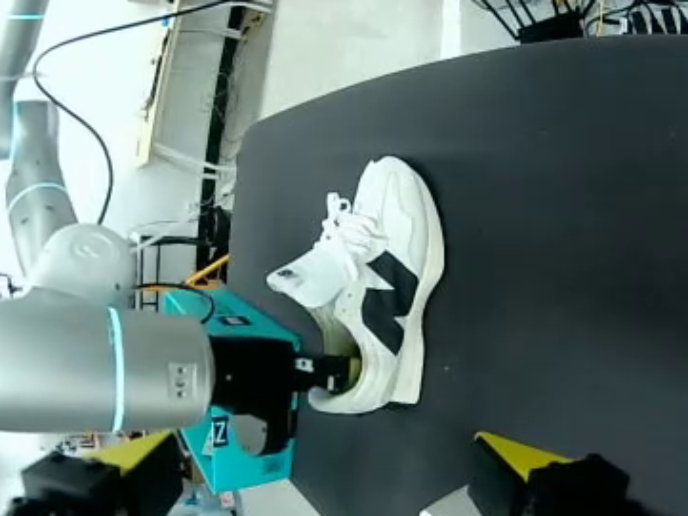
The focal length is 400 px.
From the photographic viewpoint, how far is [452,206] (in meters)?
0.419

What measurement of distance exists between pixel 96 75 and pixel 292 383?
3.418 meters

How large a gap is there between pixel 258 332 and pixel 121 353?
43.2 cm

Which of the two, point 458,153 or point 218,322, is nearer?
point 458,153

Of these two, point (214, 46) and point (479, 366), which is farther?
point (214, 46)

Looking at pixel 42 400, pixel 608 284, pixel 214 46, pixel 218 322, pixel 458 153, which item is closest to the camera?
pixel 42 400

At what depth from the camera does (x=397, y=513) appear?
0.451 metres

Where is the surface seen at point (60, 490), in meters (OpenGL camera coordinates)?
(-0.056, -0.044, -0.054)

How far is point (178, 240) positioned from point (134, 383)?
3043 mm

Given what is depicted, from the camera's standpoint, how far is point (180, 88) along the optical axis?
10.184 feet

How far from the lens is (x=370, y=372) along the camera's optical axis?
15.94 inches

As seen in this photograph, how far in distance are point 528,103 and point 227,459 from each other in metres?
0.664

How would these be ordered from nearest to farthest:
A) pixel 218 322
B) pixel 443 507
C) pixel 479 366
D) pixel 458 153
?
1. pixel 443 507
2. pixel 479 366
3. pixel 458 153
4. pixel 218 322

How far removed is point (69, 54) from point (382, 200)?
3.437 meters

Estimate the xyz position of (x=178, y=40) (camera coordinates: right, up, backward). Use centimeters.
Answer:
(-142.7, 198.5, -299.4)

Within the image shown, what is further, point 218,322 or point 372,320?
point 218,322

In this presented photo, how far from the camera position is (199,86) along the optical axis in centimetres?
320.1

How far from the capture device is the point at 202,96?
10.644 feet

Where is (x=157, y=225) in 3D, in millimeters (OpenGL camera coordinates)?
(-1559, 300, -3118)

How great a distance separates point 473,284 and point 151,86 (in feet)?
9.834

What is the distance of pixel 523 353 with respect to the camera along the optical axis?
0.342 metres

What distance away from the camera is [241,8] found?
325.1 centimetres

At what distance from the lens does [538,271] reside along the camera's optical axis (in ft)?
1.101
